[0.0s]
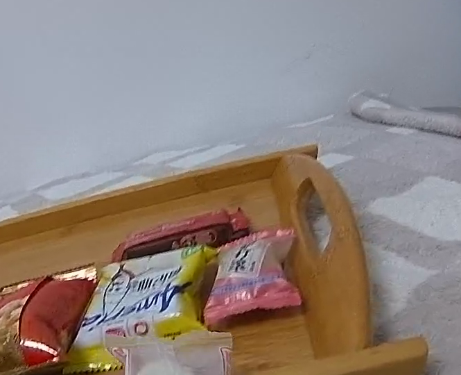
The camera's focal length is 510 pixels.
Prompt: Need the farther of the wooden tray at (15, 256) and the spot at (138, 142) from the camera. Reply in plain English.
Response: Looks like the spot at (138, 142).

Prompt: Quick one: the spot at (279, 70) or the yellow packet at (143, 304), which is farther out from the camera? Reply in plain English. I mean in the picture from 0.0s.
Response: It would be the spot at (279, 70).

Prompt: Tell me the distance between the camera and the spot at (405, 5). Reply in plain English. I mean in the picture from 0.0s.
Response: 25.7 inches or so.

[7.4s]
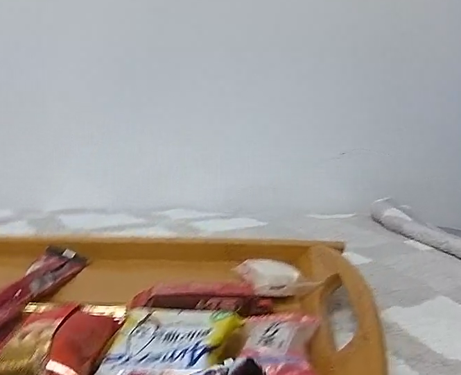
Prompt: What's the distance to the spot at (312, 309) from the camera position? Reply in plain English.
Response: Roughly 13.2 inches from the viewpoint.

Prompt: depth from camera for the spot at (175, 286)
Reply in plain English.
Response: That's 13.5 inches.

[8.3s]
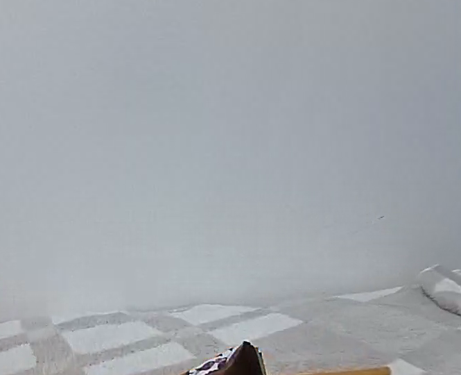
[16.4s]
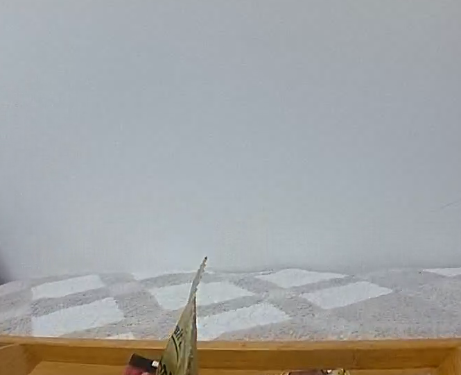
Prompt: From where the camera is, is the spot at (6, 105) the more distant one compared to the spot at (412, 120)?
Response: yes

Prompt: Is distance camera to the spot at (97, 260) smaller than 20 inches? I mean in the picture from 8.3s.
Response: no

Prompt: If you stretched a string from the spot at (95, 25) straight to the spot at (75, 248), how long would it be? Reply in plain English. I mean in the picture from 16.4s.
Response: Straight line: 12.0 inches.

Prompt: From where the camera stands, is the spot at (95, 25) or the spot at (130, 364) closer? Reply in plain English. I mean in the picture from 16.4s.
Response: It looks like the spot at (130, 364) is nearer.

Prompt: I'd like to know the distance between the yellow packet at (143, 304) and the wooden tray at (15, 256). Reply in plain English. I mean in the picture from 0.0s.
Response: Approximately 7.7 inches.

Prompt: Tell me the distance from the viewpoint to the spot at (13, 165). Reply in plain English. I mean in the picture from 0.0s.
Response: The camera is 28.2 inches from the spot at (13, 165).

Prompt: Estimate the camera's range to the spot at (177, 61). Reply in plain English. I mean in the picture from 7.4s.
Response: It's roughly 27.1 inches from the lens.

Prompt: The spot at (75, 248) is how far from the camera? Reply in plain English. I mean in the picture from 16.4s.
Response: I'd estimate 27.2 inches.

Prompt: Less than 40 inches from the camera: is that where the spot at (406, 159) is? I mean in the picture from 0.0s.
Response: yes

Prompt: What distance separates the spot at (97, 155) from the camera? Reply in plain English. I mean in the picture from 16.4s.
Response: 25.9 inches, roughly.

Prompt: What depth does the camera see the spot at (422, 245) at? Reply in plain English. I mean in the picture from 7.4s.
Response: Around 21.3 inches.

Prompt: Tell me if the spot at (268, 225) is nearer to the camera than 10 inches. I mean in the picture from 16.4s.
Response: no

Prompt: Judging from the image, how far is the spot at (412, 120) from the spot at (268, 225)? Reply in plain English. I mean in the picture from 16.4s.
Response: It comes to 8.5 inches.

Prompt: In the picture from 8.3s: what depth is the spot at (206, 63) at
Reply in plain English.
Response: It's 23.1 inches away.

